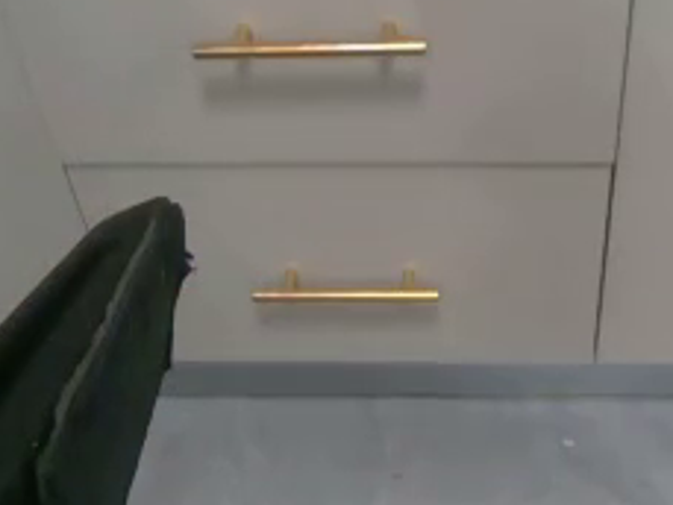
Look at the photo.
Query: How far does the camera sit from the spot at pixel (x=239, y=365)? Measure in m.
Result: 0.975
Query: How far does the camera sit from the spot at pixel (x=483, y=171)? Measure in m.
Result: 0.763
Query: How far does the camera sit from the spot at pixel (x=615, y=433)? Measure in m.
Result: 0.860
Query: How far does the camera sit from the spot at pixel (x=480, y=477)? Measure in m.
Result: 0.852
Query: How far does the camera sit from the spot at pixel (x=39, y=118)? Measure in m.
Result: 0.763
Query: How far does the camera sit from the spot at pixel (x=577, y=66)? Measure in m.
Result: 0.686
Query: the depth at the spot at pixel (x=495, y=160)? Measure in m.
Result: 0.754
